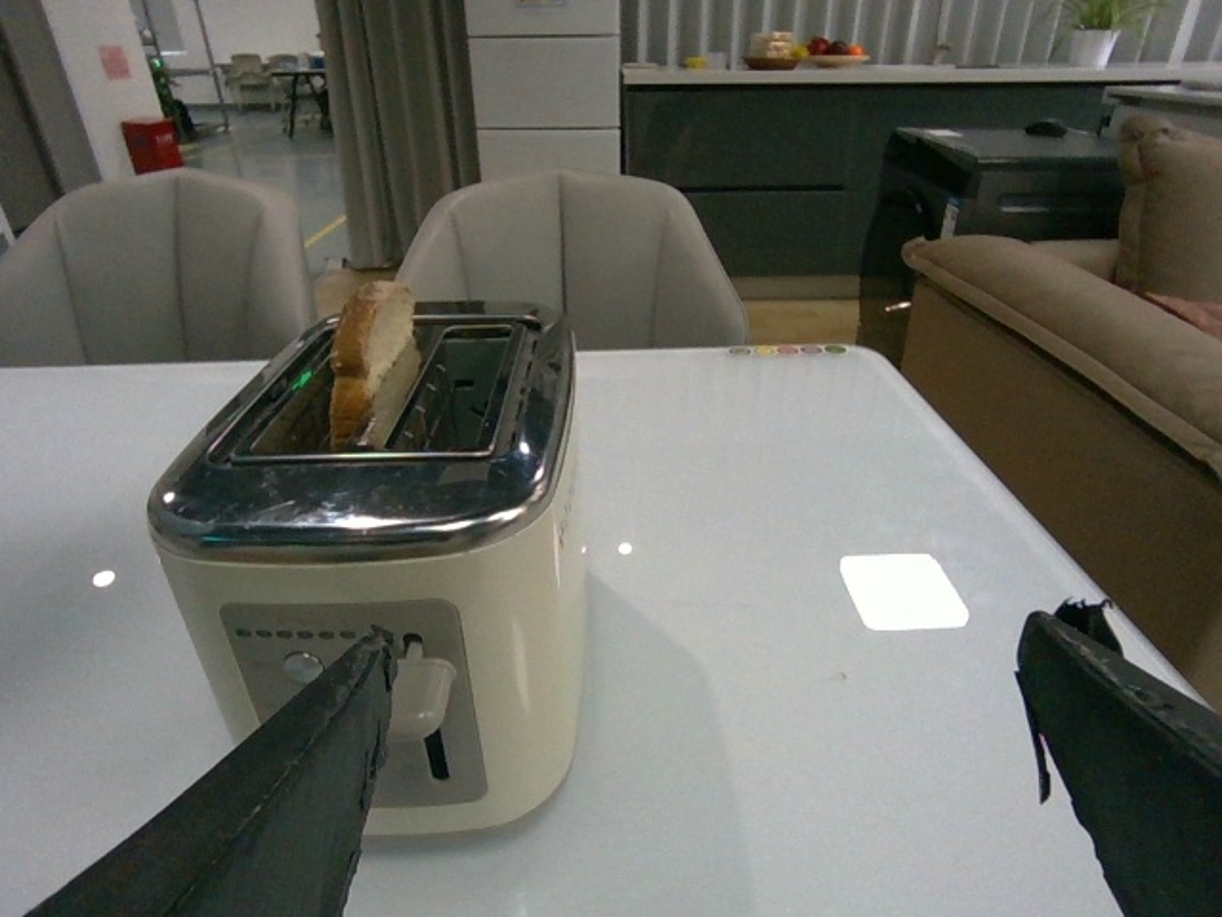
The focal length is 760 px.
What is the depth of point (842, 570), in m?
0.531
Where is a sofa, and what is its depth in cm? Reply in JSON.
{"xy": [1072, 346], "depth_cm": 118.2}
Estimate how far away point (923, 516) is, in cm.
58.6
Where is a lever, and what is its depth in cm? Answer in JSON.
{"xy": [421, 692], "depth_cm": 25.2}
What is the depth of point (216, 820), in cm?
6.7
